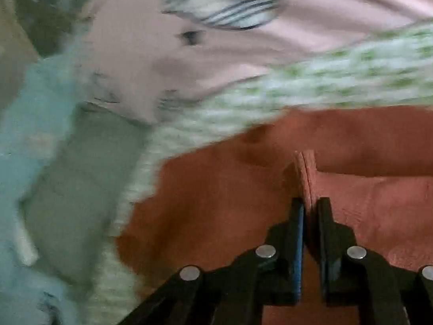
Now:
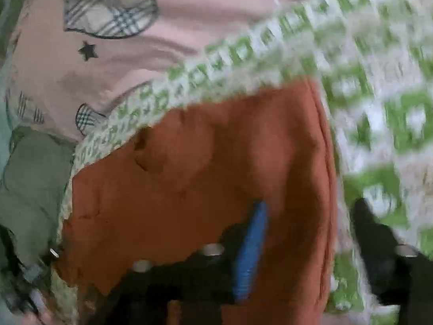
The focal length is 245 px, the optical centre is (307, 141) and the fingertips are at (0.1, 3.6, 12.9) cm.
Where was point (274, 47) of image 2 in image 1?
[402, 64]
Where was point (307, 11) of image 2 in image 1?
[432, 34]
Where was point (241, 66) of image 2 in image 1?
[369, 77]
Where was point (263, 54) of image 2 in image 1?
[391, 69]
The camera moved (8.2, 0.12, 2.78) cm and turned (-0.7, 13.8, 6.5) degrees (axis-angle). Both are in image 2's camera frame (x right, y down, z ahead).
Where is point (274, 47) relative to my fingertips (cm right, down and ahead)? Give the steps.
Same point in image 1: (402, 64)
Lens distortion: too large to triangulate
Depth by eye ≈ 28.7 cm
Right of the camera ≈ -4.2 cm
Down from the camera ≈ -11.7 cm
From the fingertips = (right, down, depth) - fingertips = (-4.2, -11.7, 28.7) - (0.1, 3.6, 12.9) = (-4.3, -15.3, 15.8) cm
If I closed now, would that point be between the fingertips? no
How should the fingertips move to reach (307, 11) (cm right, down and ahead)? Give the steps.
Same point in image 1: (432, 34)
Lens distortion: too large to triangulate
Depth by eye ≈ 28.1 cm
Right of the camera ≈ 0.0 cm
Down from the camera ≈ -16.6 cm
From the fingertips = (right, down, depth) - fingertips = (0.0, -16.6, 28.1) - (0.1, 3.6, 12.9) = (-0.1, -20.2, 15.2) cm
If I closed now, would that point be between the fingertips? no
